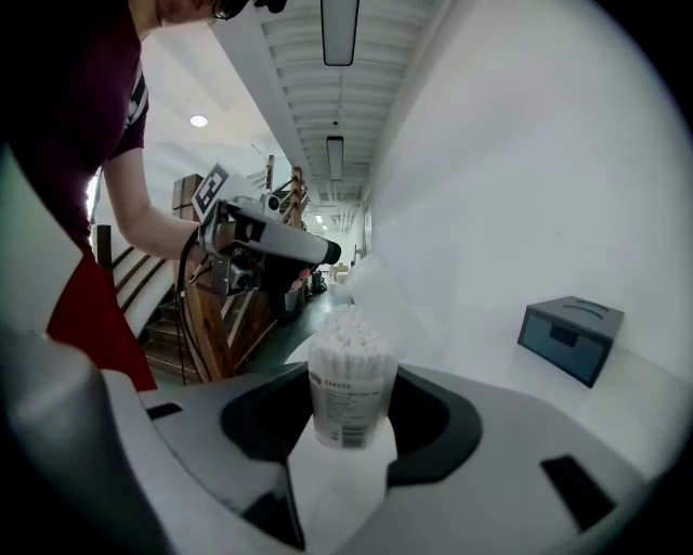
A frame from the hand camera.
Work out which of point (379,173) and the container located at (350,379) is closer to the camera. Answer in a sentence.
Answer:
Looking at point (379,173) and the container located at (350,379), the camera sits closer to the container located at (350,379).
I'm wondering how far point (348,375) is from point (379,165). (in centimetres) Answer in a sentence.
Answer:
The estimated distance from point (348,375) to point (379,165) is 266.6 cm.
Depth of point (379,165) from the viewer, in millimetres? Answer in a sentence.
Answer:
Point (379,165) appears at a camera distance of 2061 mm.
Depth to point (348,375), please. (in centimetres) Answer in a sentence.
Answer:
From where the picture was taken, point (348,375) is about 6.4 cm away.
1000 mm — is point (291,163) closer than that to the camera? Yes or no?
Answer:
No
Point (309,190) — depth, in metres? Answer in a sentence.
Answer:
The camera is separated from point (309,190) by 3.582 m.
